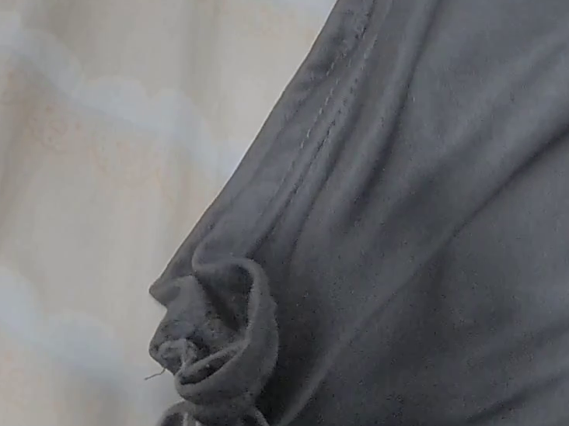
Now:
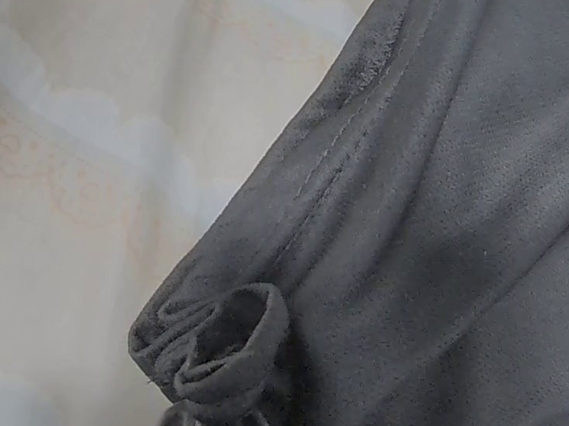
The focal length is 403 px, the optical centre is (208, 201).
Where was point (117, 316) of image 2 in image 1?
[159, 254]
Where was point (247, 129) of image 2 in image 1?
[252, 95]
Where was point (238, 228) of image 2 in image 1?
[252, 175]
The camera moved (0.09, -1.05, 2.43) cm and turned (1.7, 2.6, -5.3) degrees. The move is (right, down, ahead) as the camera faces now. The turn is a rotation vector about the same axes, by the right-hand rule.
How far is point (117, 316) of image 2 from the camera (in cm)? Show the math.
Same point in image 1: (159, 254)
Lens distortion: small
Without the rotation = (159, 254) rotated by (-1.7, -2.6, 5.3) degrees = (135, 261)
Disparity in y = 261 − 316 = -55 px
Pixels from centre = 261 − 201 = 60 px
Depth = (focal length × move down − pixels from centre × move ahead) / disparity = (403 × (-1.05) − 60 × 2.43) / (-55) = (-423.15 − 145.8) / (-55) = -568.95 / (-55) = 10.3 cm
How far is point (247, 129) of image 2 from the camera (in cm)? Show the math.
Same point in image 1: (252, 95)
Lens distortion: small
Without the rotation = (252, 95) rotated by (-1.7, -2.6, 5.3) degrees = (242, 112)
Disparity in y = 112 − 129 = -17 px
Pixels from centre = 112 − 201 = -89 px
Depth = (focal length × move down − pixels from centre × move ahead) / disparity = (403 × (-1.05) − (-89) × 2.43) / (-17) = (-423.15 − (-216.27)) / (-17) = -206.88 / (-17) = 12.2 cm
